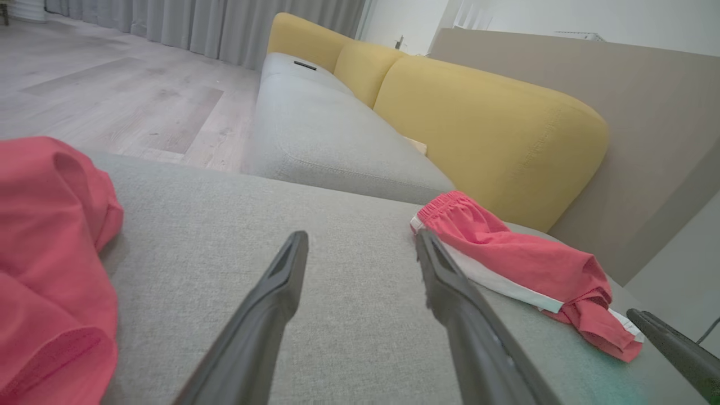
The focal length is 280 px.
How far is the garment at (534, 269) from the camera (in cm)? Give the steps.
Real size ≈ 7.9 cm
Edges: (518, 299), (550, 241)
Apparent size = sqrt((550 - 518)^2 + (299 - 241)^2) = 66 px
Depth = focal length * real size / apparent size = 280 * 7.9 / 66 = 33.5 cm
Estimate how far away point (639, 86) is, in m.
0.737
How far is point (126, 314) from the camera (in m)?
0.171
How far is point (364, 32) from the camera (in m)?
3.057
